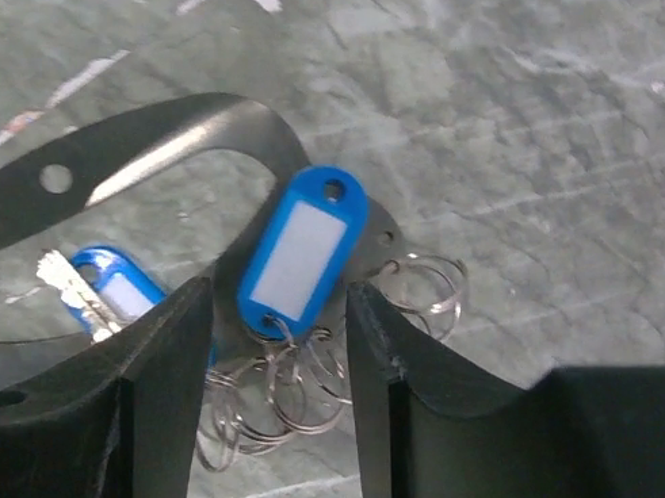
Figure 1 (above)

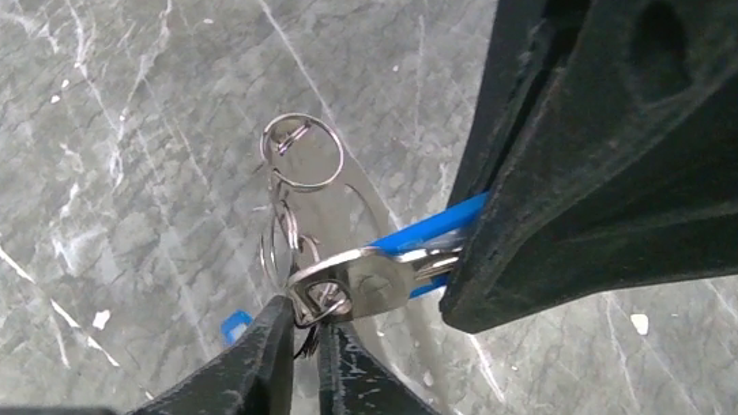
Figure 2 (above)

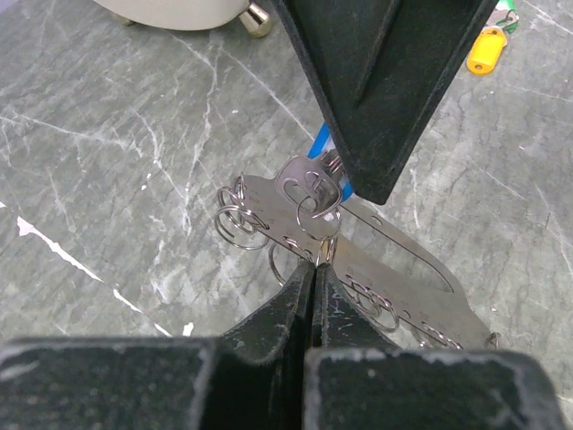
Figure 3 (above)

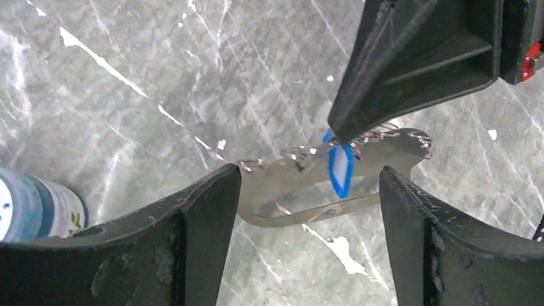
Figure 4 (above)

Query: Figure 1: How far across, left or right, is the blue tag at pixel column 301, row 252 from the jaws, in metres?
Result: Right 0.006 metres.
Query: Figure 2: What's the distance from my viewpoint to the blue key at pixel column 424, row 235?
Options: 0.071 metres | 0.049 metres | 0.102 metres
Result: 0.102 metres
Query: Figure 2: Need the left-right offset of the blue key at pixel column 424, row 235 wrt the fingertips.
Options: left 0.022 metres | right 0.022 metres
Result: right 0.022 metres
